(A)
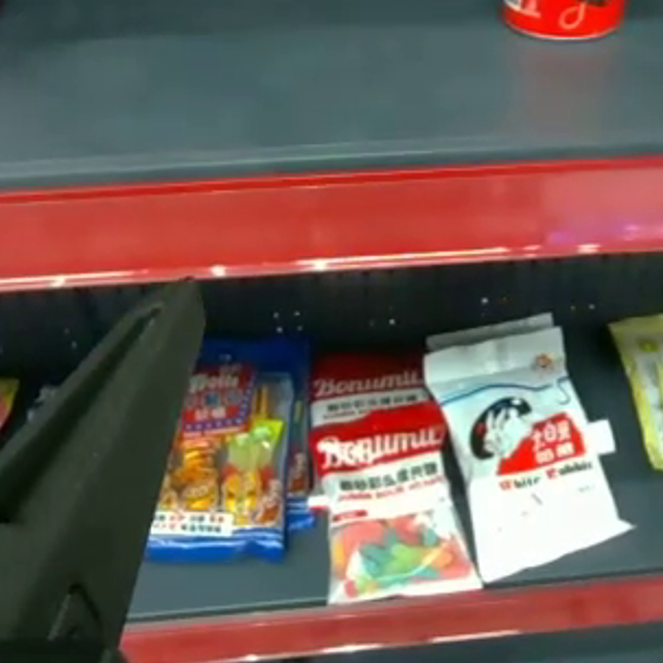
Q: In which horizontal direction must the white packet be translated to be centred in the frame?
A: Left.
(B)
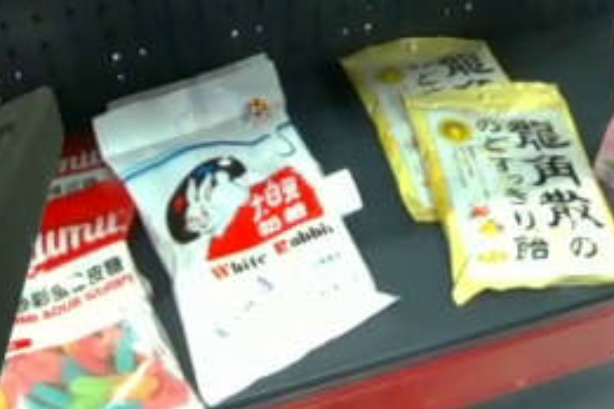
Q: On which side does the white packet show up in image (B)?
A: Left.
